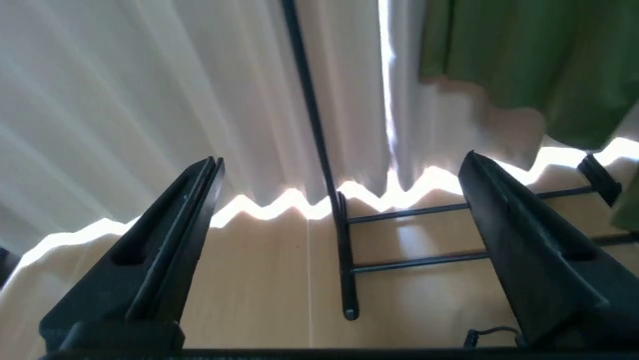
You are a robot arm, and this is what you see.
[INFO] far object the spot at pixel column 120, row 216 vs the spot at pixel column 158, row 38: spot at pixel column 120, row 216
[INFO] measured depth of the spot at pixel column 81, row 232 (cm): 119.8
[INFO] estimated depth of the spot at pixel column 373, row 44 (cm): 67.1
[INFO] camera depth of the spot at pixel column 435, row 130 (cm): 88.7
